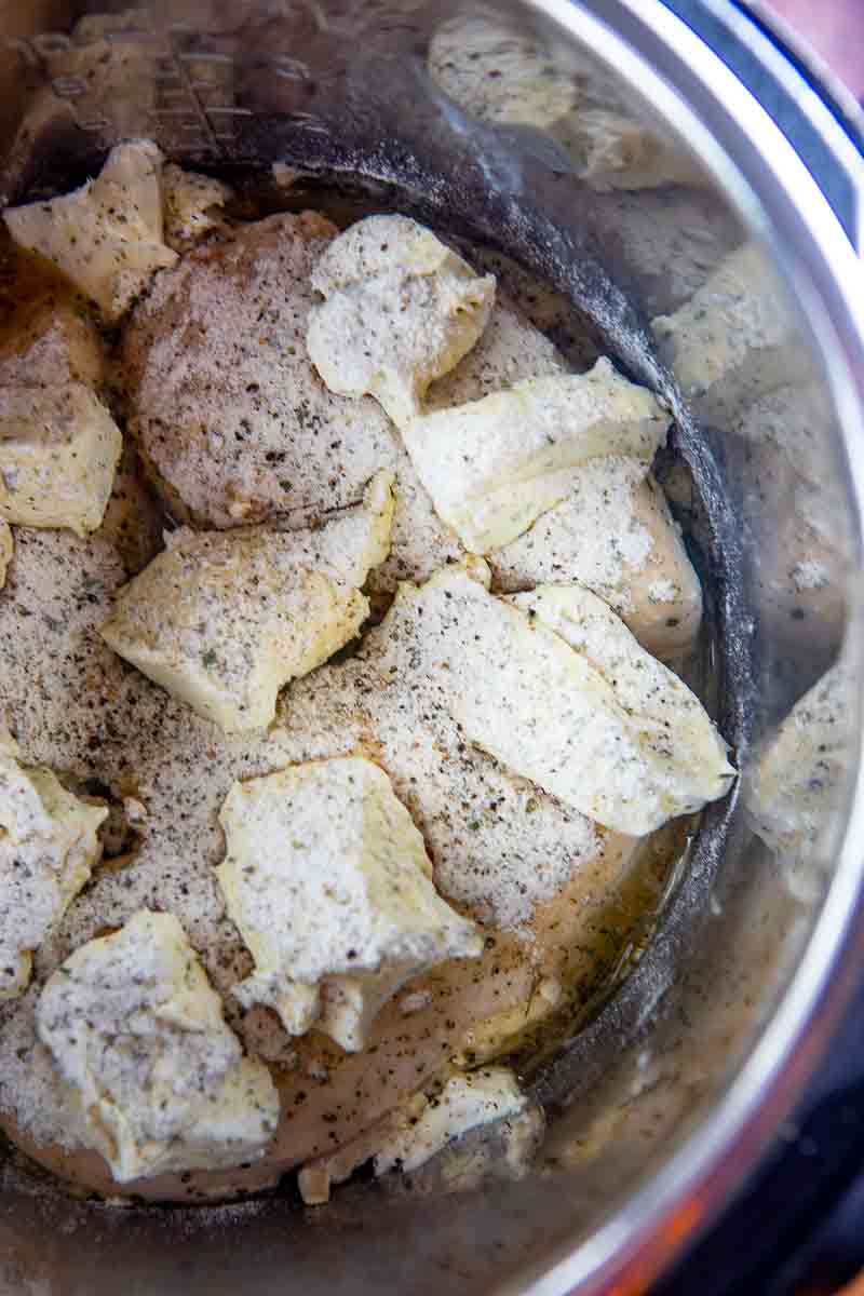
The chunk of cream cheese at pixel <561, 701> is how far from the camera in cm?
Around 31.5 centimeters

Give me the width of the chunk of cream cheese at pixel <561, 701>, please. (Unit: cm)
Around 3.4 centimeters

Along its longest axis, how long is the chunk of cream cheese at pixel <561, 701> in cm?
Around 7.0 centimeters

